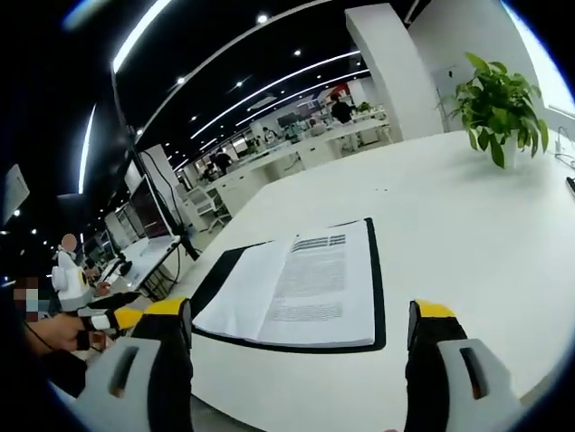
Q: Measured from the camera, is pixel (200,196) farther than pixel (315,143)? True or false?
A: True.
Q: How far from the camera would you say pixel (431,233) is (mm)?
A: Somewhere near 298 mm.
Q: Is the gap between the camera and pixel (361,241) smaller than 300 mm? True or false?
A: False.
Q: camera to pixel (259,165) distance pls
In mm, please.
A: Roughly 2761 mm from the viewpoint.
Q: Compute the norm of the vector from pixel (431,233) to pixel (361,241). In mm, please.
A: That's roughly 151 mm.
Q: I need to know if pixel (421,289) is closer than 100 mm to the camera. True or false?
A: False.
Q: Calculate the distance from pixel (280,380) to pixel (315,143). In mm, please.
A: 2541 mm or so.
